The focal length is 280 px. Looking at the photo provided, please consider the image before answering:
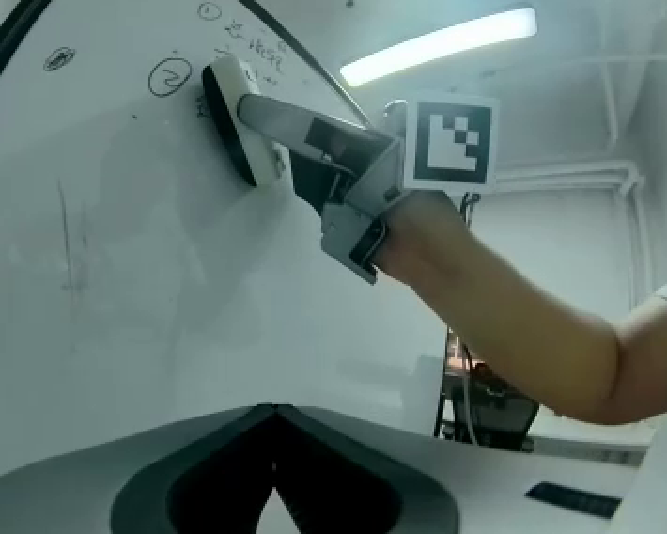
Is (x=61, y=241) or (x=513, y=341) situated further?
(x=513, y=341)

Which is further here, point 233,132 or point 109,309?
point 233,132

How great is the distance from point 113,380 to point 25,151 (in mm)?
161

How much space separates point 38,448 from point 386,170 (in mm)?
292

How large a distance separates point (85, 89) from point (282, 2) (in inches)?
101.20

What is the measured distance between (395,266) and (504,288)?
0.088 metres

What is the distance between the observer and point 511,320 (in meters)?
0.214

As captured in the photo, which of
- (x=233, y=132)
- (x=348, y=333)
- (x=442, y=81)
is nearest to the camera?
(x=233, y=132)

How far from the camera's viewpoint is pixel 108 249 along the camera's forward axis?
147 mm

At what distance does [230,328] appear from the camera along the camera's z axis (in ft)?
0.764

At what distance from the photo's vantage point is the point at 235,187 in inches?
9.51

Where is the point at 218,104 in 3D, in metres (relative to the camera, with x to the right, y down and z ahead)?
(-0.087, -0.133, 0.196)

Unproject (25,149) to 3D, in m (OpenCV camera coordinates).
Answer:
(-0.178, -0.073, 0.099)

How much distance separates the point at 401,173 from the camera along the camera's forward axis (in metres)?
0.188

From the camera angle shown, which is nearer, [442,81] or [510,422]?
[510,422]

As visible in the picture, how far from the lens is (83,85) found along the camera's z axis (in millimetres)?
125

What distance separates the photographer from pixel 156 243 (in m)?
0.178

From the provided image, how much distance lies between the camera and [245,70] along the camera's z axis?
0.190 meters

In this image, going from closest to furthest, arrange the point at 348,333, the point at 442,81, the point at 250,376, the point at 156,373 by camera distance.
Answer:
1. the point at 156,373
2. the point at 250,376
3. the point at 348,333
4. the point at 442,81

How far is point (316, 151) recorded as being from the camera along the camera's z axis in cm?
19.5

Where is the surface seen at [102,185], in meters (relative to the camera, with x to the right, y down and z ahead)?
(-0.149, -0.055, 0.143)

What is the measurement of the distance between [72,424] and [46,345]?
0.185 feet

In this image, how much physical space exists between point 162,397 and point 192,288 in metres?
0.088
